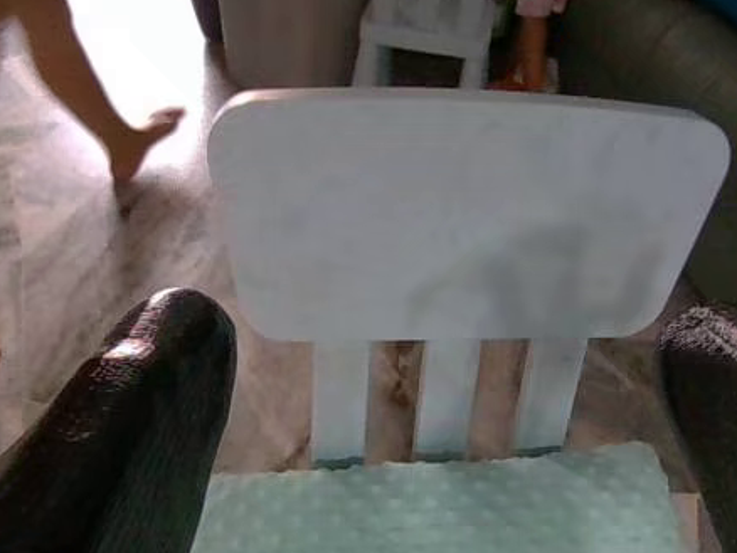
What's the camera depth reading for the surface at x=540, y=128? 455 millimetres from the camera.
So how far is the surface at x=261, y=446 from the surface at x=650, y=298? My estimate is 620 millimetres.
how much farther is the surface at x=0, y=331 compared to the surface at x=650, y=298 About 568 millimetres.
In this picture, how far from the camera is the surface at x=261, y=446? Roughly 974 millimetres from the viewpoint.
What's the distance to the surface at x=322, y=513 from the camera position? 511 millimetres, roughly.
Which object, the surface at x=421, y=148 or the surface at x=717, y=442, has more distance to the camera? It's the surface at x=421, y=148.
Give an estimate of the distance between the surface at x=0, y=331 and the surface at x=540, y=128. Somewhere around 969 millimetres.
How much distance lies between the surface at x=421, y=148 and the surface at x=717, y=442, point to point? It's about 386 millimetres.
